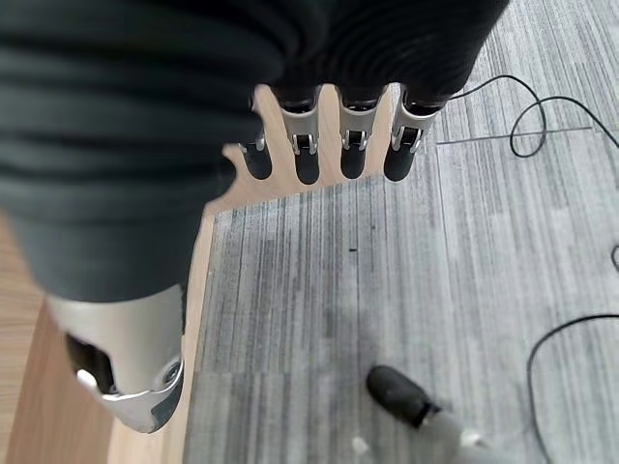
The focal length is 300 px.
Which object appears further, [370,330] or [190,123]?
[370,330]

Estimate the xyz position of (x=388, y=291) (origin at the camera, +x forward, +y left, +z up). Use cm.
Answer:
(62.4, -19.2, -9.5)

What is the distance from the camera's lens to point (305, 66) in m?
0.061

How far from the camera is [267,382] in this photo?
624mm

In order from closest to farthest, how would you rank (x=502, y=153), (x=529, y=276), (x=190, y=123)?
(x=190, y=123) → (x=529, y=276) → (x=502, y=153)

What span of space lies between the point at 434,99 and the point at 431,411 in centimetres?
56.4

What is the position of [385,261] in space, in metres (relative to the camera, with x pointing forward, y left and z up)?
(0.644, -0.193, -0.034)

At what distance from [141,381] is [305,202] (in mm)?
684

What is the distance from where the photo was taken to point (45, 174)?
1.69 inches

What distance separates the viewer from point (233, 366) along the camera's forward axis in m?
0.651

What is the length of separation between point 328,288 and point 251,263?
0.192 m

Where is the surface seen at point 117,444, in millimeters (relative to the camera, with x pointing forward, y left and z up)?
(579, 337, -380)

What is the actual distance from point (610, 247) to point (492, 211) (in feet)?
0.675

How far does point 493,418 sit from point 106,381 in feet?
2.115

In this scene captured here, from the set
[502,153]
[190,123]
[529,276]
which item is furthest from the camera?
[502,153]

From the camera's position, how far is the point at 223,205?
69.7 cm

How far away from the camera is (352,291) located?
64.1 cm

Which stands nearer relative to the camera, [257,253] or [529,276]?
[529,276]

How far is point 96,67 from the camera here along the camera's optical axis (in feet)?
0.128

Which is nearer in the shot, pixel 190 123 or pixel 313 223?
pixel 190 123

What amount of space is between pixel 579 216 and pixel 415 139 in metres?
0.660

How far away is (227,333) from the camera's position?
0.678m

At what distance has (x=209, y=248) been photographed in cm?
73.5
